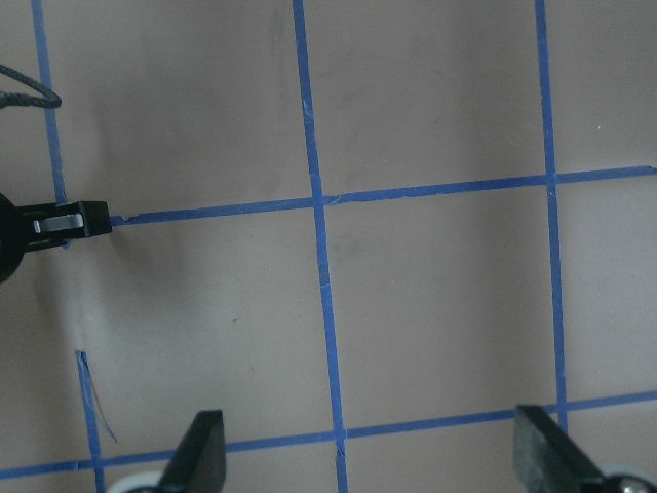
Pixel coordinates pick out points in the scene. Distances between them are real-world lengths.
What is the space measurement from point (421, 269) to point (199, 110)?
0.269 m

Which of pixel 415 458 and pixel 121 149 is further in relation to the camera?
pixel 415 458

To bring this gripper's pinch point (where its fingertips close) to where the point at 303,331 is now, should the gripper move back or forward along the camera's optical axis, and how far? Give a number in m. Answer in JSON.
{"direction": "forward", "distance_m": 0.324}

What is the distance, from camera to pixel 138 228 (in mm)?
466

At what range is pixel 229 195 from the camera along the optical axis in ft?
1.537

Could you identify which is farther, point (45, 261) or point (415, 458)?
point (415, 458)

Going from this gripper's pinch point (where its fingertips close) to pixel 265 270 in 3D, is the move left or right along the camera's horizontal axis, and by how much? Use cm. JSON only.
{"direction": "left", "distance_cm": 7.7}

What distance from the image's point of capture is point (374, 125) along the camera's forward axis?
1.546ft

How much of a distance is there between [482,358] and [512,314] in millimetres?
55

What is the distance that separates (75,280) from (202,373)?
0.154 metres

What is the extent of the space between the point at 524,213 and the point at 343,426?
28.8 centimetres

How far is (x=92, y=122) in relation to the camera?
1.492 ft

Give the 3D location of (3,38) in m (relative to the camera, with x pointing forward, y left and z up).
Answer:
(0.443, 0.307, 0.195)

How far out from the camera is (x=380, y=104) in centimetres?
47.0

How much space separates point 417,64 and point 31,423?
52.5cm

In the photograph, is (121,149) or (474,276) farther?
(474,276)

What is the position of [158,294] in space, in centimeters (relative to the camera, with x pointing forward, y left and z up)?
(47.2, 17.0, -4.7)

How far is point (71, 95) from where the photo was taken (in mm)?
451

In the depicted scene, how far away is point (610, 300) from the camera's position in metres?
0.501

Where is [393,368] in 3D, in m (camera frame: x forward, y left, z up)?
(0.493, -0.065, -0.126)

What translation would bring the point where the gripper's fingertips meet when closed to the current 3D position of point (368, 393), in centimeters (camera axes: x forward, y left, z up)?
(33.4, -2.7, -9.5)

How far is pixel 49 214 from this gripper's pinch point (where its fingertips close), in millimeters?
313

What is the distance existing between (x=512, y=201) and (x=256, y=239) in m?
0.262

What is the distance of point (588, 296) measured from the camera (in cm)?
49.9

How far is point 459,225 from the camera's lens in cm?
48.5
